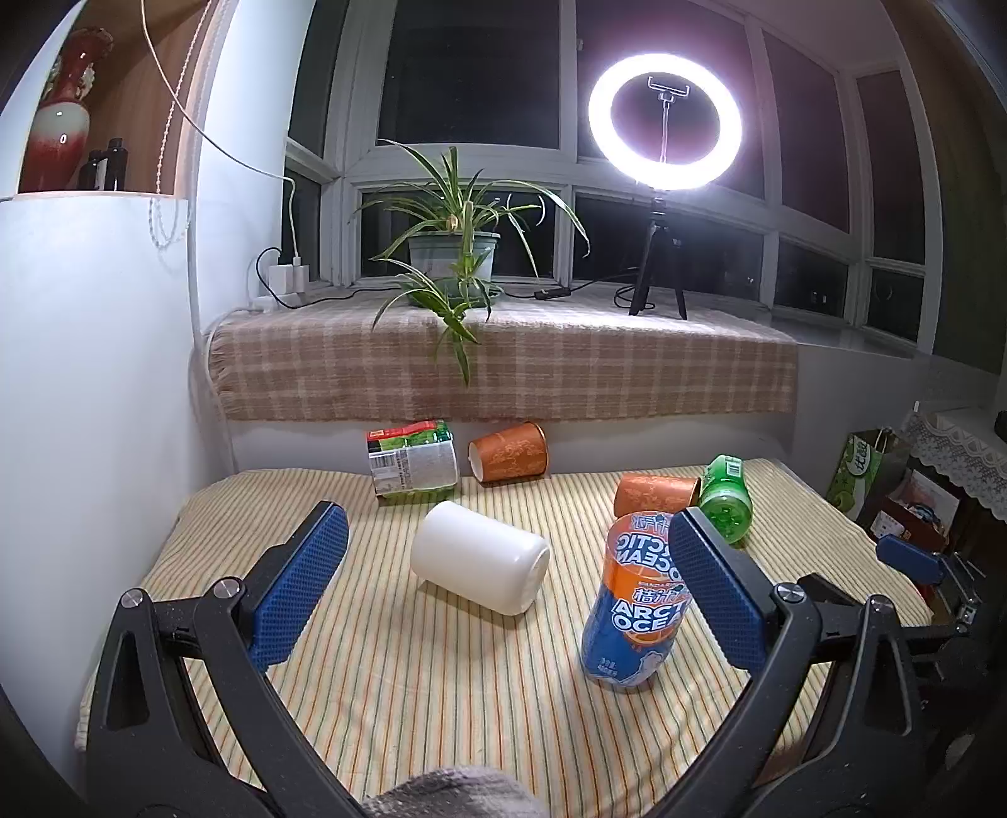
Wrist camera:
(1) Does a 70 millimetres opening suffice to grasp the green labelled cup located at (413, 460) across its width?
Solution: no
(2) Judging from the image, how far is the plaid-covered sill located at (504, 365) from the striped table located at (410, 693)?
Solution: 376 millimetres
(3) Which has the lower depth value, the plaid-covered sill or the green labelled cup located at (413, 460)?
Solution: the green labelled cup
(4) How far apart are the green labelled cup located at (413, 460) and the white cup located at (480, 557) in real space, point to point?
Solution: 164 millimetres
